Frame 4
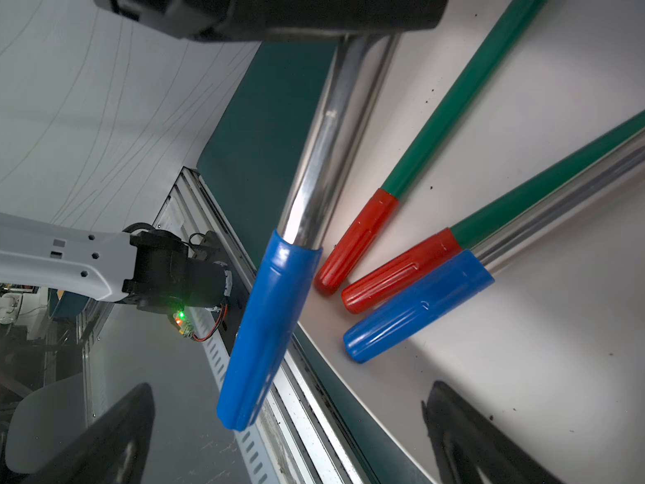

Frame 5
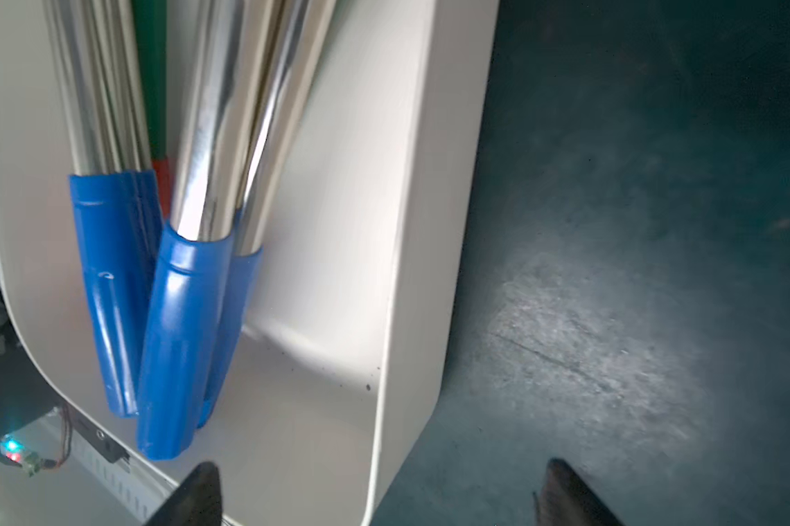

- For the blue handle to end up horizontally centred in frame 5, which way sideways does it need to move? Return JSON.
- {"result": "right"}
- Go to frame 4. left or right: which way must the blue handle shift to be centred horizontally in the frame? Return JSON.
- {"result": "left"}
